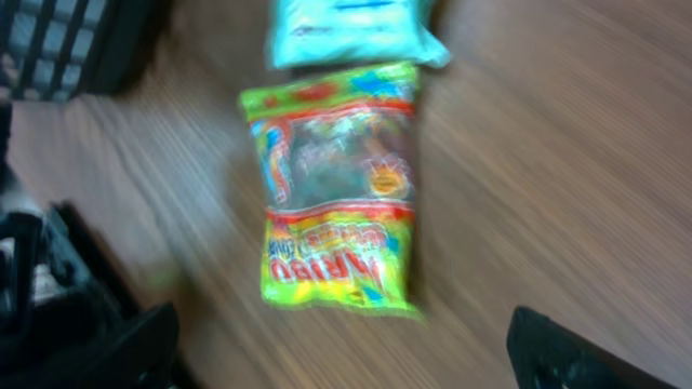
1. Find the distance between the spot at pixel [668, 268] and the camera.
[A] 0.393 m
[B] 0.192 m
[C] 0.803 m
B
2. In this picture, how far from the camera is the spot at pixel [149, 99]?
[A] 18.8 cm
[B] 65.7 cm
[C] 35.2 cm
C
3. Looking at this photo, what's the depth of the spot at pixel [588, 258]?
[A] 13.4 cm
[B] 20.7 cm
B
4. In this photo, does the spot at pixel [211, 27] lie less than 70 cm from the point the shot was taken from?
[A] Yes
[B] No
A
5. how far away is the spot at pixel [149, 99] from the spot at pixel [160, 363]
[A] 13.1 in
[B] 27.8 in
A
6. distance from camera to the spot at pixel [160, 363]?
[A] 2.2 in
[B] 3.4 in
B
